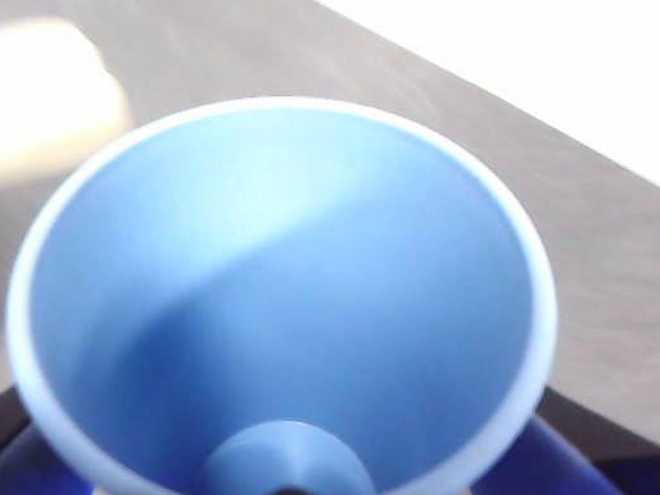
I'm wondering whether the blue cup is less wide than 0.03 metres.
no
